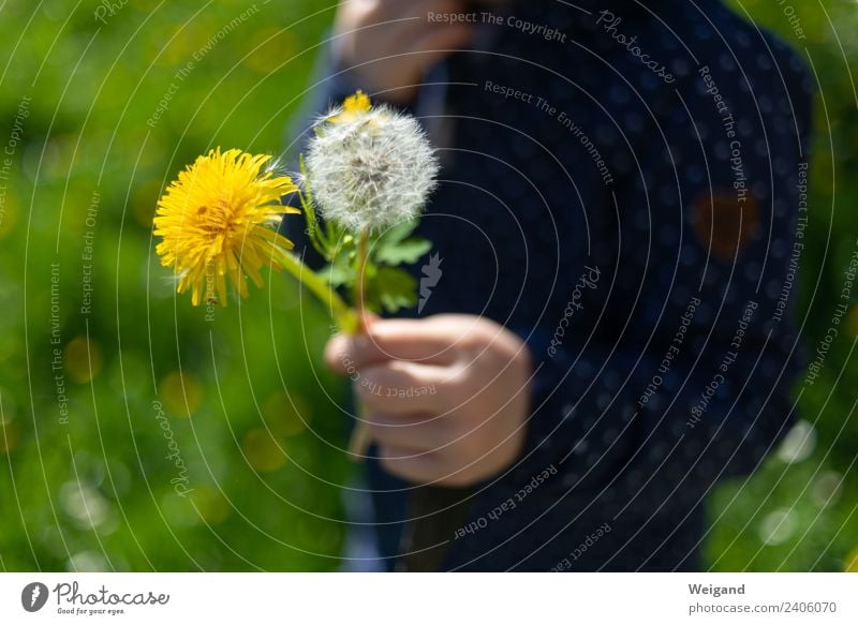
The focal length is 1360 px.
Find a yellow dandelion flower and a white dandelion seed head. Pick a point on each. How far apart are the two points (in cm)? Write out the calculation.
Yellow dandelion flower: at (222, 223), depth ≈ 39.5 cm
White dandelion seed head: at (371, 169), depth ≈ 40.9 cm
Difference across the image ≈ 4.6 cm
Depth difference = 40.9 - 39.5 = 1.4 cm
Straight-line distance = sqrt(difference across the image^2 + depth difference^2) = sqrt(4.6^2 + 1.4^2) = 4.8 cm
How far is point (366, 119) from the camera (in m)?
0.416
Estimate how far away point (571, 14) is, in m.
0.443
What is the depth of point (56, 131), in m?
0.550
